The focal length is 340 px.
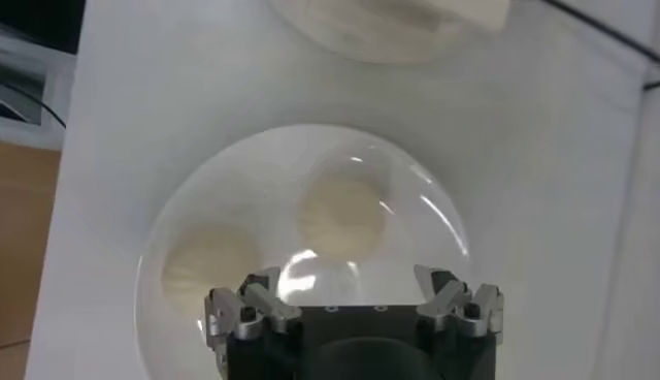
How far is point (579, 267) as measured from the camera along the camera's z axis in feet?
1.319

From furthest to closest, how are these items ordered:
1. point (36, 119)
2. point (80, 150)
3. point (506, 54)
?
point (36, 119) > point (506, 54) > point (80, 150)

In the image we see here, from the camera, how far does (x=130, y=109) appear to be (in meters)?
0.304

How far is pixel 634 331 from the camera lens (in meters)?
0.403

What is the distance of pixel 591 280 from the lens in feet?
1.332

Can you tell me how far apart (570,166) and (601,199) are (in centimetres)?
6.0

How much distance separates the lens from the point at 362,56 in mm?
339

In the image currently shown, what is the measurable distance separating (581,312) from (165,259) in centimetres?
46.9

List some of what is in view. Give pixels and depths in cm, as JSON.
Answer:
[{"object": "plate", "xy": [259, 176], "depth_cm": 31.5}]

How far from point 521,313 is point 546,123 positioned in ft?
0.721

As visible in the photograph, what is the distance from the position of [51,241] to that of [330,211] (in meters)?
0.251

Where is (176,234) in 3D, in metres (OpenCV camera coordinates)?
(-0.141, 0.035, 0.307)

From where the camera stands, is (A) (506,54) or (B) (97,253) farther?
(A) (506,54)

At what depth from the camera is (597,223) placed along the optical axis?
15.90 inches

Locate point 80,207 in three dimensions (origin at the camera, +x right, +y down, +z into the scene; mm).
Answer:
(-224, 9, 300)

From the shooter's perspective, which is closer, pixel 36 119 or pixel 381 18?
pixel 381 18

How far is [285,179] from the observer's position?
322mm

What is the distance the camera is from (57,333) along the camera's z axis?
0.983ft
